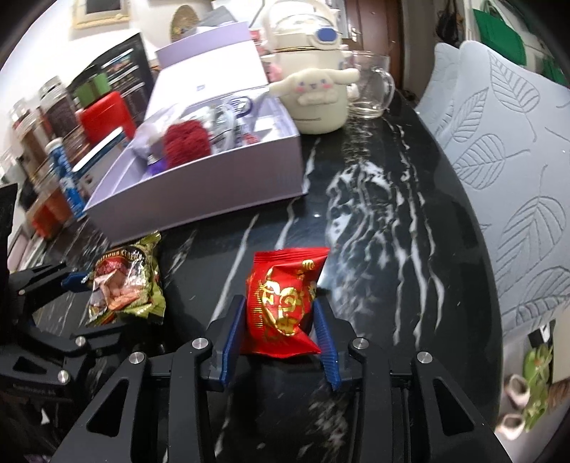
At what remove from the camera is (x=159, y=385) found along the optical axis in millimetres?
62

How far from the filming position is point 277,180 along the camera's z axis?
0.178 m

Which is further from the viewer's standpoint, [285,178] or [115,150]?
[115,150]

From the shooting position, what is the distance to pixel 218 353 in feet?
0.238

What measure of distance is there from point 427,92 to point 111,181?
3.165ft

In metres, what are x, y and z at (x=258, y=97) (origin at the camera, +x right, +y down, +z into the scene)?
(-0.029, -0.193, 0.244)

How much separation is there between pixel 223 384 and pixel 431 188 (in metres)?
0.233

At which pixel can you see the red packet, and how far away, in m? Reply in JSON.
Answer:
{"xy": [284, 298], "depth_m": 0.108}

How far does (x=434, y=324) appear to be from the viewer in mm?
109

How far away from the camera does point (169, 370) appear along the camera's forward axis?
0.209 ft

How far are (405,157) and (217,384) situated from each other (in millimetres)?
270

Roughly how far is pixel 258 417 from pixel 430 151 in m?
0.327

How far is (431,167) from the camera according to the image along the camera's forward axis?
19.8cm

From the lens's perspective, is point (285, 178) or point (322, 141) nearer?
point (285, 178)

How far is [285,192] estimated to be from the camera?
189 mm

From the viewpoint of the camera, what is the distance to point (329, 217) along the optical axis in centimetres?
17.4

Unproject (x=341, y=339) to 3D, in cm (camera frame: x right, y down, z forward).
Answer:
(2.5, 4.0, 8.2)

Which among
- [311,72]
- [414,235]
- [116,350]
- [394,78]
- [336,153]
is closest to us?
[116,350]
